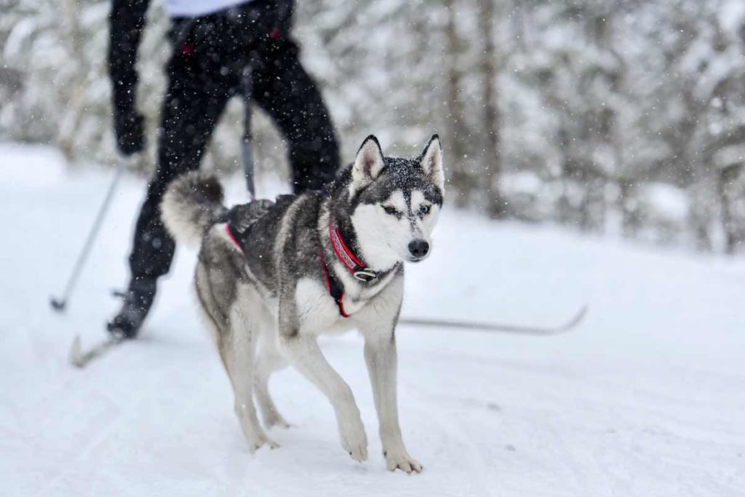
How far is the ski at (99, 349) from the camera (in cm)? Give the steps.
Opposite edges: (73, 366), (120, 336)
True size ~ 33.8 cm
Apparent size = sqrt((120 - 73)**2 + (366 - 336)**2) = 56 px
Focal length ~ 680 px
Distance from the camera = focal length * true size / apparent size = 680 * 33.8 / 56 = 410.4 cm
